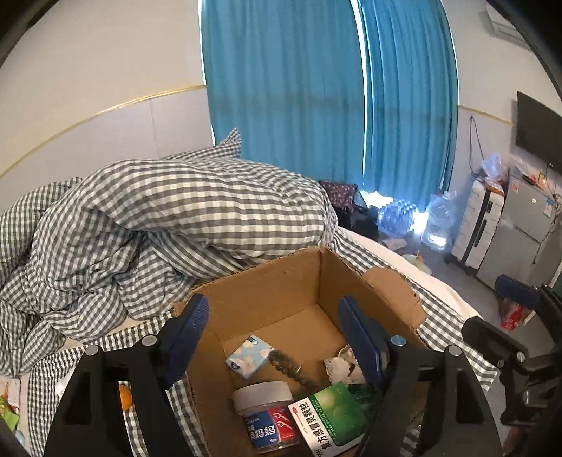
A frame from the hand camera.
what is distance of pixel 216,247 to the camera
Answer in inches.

The distance between the lens and pixel 216,247 is 13 in.

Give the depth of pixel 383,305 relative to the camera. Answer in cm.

The depth of pixel 383,305 is 25 cm.

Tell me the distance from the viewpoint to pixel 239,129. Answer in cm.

Along the camera's viewing axis, pixel 239,129 is 129 cm out.

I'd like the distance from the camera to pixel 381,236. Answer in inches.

The camera is separated from pixel 381,236 by 62 in.

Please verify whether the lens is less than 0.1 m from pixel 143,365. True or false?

true

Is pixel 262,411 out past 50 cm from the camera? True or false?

false

